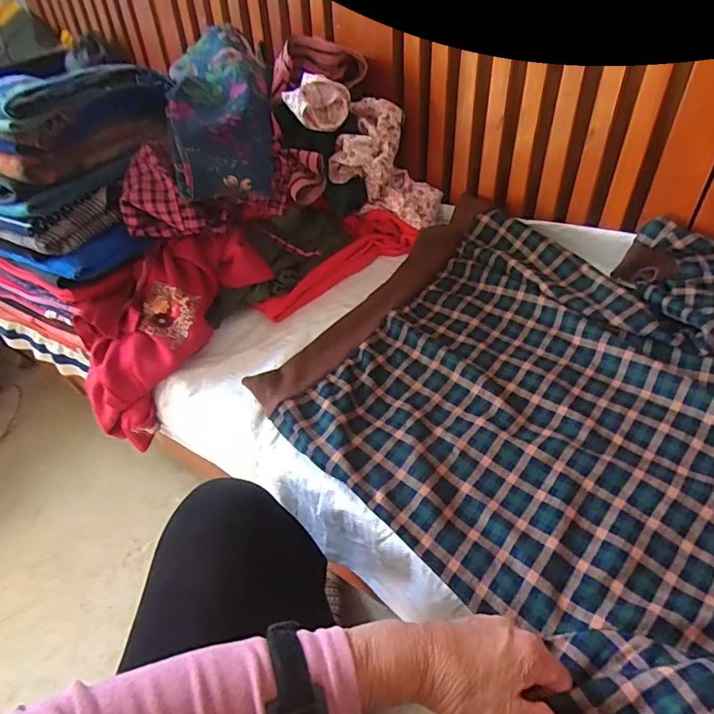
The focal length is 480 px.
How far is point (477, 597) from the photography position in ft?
1.328

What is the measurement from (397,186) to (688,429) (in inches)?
19.57

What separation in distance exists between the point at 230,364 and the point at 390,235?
12.31 inches

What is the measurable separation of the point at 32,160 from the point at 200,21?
51.0cm

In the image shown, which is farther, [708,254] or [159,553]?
[708,254]

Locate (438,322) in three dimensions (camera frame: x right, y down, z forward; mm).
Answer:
(106, -45, 630)

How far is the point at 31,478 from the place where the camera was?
3.465 feet

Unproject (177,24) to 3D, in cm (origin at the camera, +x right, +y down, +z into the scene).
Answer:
(-33.6, -62.4, 90.5)

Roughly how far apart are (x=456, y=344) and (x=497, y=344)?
50mm

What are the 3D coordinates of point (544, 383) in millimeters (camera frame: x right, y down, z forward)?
(209, 30, 536)

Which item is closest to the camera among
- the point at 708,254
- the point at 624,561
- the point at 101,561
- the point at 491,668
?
the point at 491,668

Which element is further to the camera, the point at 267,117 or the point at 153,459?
the point at 153,459

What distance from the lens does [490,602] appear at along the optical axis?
402 mm

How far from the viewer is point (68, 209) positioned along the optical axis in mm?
586

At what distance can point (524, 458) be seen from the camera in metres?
0.476

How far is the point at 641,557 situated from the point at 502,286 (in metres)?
0.362

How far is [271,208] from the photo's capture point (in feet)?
2.140

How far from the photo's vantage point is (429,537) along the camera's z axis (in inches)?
16.99

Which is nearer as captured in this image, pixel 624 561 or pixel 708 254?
pixel 624 561

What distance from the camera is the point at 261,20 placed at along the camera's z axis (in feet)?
2.607

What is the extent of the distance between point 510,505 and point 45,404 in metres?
1.087

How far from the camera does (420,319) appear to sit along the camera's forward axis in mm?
633

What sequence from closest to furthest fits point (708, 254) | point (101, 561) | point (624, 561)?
point (624, 561) < point (708, 254) < point (101, 561)
